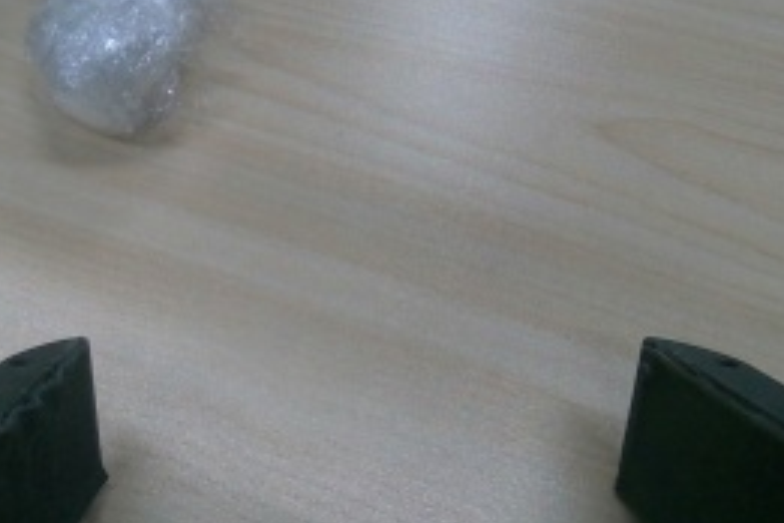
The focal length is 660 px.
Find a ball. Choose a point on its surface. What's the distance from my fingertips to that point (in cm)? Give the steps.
Where the fingertips would meet: at (350, 362), depth ≈ 11.2 cm
Ball: at (118, 43), depth ≈ 12.8 cm
Forward = object depth - fingertip depth = 12.8 - 11.2 = 1.6 cm
Right of the fingertips ≈ -4.4 cm
Down from the fingertips ≈ -6.2 cm
Distance = √(forward² + right² + down²) = √(1.6² + (-4.4)² + (-6.2)²) = 7.8 cm
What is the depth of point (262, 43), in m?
0.152
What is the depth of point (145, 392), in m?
0.111
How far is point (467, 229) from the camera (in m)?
0.127
